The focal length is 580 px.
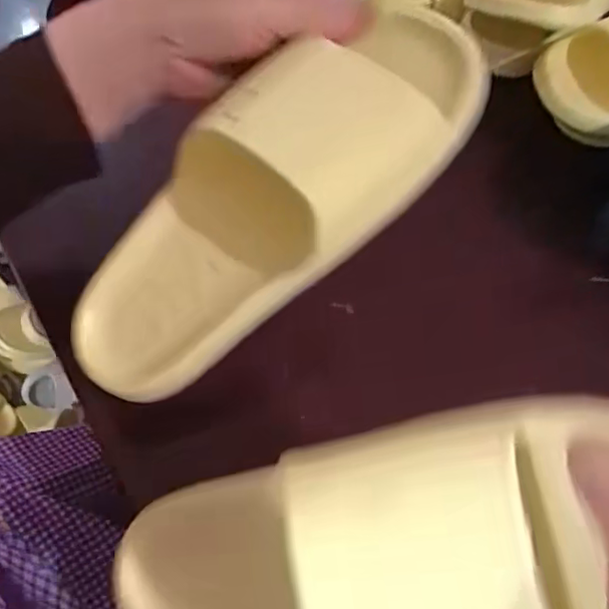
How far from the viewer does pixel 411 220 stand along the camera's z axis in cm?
58.5

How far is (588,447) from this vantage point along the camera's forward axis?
20.4 cm

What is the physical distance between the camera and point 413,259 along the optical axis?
0.59 m

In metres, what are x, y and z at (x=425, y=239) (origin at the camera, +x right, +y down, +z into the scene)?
(0.105, -0.055, 0.582)

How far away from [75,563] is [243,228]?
34.6 centimetres

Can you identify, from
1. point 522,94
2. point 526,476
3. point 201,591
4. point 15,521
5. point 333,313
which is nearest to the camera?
point 526,476

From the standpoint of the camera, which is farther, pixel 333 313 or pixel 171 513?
pixel 333 313

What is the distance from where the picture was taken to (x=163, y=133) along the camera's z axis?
379mm

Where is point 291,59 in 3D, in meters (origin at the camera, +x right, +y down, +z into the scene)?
(-0.010, -0.114, 0.298)

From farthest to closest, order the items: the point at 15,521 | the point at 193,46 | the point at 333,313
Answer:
1. the point at 333,313
2. the point at 15,521
3. the point at 193,46

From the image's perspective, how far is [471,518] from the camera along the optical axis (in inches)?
7.91

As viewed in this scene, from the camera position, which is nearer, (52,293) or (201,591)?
(201,591)

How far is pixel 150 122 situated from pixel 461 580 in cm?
30.6

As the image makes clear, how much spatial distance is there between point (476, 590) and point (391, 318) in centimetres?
41.3

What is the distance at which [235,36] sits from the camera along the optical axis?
293mm

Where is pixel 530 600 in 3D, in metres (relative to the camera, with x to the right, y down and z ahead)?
(0.069, 0.093, 0.185)

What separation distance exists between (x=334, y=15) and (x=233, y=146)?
0.09 metres

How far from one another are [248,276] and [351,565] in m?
0.15

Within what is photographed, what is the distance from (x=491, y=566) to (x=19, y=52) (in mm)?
304

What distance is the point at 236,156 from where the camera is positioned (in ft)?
0.90

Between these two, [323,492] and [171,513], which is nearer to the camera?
[323,492]

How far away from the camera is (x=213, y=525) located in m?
0.27

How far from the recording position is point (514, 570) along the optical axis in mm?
190
